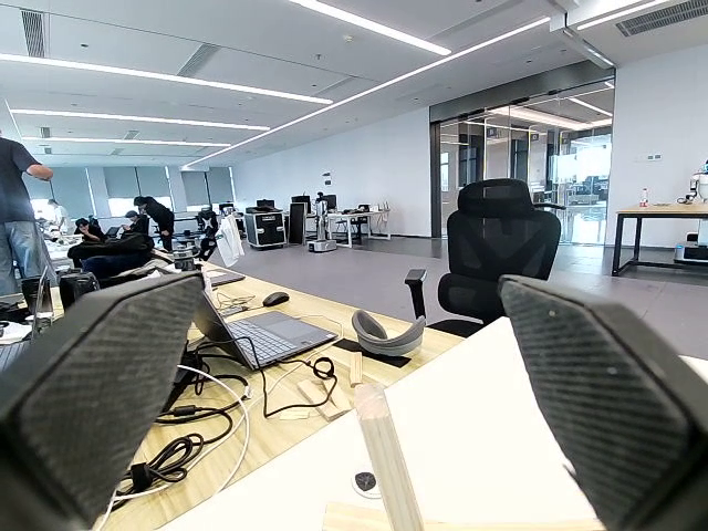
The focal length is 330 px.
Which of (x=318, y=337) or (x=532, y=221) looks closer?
(x=318, y=337)

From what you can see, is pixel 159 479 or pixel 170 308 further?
pixel 159 479

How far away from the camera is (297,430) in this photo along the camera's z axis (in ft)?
1.824

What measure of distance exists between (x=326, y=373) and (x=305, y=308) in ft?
1.624

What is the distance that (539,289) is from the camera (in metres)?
0.073

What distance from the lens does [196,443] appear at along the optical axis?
20.79 inches

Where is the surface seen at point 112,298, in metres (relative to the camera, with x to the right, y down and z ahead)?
(-0.045, 0.005, 0.063)

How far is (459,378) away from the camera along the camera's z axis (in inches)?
25.78

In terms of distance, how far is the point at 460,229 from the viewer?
5.219ft

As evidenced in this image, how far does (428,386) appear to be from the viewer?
63.6 centimetres

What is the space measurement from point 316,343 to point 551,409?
32.10 inches

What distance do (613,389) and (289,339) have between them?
34.60 inches

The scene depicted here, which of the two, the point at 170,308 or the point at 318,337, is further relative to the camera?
the point at 318,337

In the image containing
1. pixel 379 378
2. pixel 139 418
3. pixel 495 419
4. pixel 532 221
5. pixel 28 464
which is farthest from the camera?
pixel 532 221

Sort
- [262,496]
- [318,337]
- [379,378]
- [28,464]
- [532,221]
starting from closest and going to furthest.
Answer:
1. [28,464]
2. [262,496]
3. [379,378]
4. [318,337]
5. [532,221]

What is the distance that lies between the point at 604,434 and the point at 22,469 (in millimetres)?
87

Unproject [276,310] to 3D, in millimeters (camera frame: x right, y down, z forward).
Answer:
(-269, 130, 1186)

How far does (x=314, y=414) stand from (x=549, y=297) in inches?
23.07

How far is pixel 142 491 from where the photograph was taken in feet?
1.490

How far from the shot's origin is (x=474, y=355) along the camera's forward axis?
73.5cm

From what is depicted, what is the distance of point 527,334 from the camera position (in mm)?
78

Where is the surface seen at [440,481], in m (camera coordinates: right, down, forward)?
(0.114, 0.265, 0.428)

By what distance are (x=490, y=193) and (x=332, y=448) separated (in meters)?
1.316
